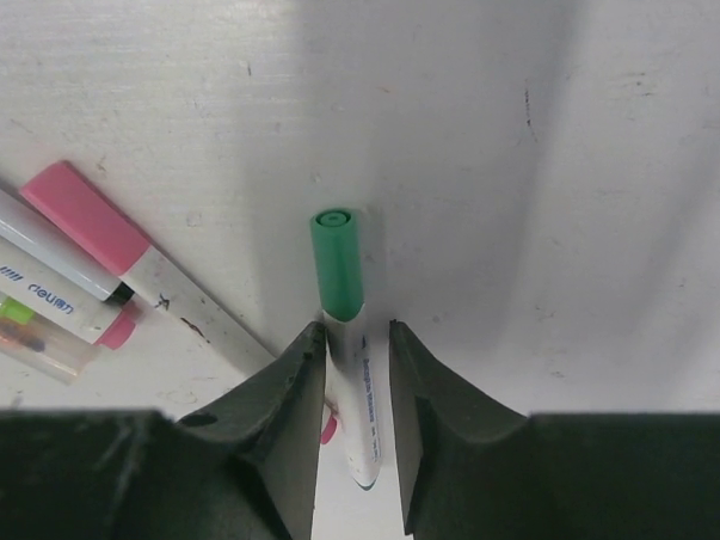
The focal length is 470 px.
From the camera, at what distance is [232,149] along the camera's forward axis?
115mm

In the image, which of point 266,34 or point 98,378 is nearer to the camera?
point 266,34

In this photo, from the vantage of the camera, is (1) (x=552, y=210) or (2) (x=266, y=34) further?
(1) (x=552, y=210)

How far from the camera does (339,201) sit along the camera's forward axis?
0.406 ft

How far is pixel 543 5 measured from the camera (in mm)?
98

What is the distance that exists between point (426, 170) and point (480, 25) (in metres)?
0.034

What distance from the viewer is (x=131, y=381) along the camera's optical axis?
162 mm

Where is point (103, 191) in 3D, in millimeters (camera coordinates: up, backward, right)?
(20, -121, -67)

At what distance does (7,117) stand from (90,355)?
0.074 meters

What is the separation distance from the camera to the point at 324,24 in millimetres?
100

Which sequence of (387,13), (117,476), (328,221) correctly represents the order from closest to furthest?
1. (117,476)
2. (387,13)
3. (328,221)

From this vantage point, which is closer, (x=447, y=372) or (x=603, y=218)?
(x=447, y=372)

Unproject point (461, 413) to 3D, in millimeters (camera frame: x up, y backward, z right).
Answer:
(-24, -76, 17)

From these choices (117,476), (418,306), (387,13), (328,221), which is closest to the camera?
(117,476)

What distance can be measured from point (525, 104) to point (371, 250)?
54 mm

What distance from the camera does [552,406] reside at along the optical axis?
17.3 centimetres

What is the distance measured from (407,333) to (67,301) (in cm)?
9.5

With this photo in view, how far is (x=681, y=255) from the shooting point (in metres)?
0.134

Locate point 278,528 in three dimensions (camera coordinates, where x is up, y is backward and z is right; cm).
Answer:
(-4.0, -7.1, -1.3)

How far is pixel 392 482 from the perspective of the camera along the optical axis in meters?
0.201

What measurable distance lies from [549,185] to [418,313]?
5.4 centimetres

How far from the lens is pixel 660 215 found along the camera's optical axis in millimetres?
127

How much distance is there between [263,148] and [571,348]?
118 mm
